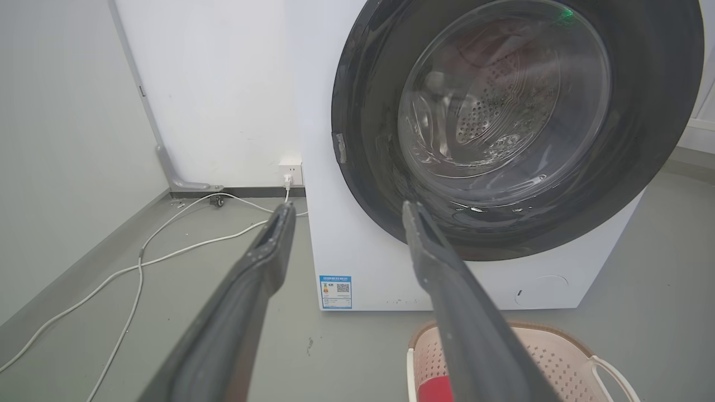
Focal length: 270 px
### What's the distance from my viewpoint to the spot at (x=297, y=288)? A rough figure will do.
0.77m

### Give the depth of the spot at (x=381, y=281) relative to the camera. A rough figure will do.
0.60m

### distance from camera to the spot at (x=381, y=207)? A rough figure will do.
0.46m

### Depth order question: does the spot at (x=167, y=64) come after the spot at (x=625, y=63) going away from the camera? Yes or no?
yes

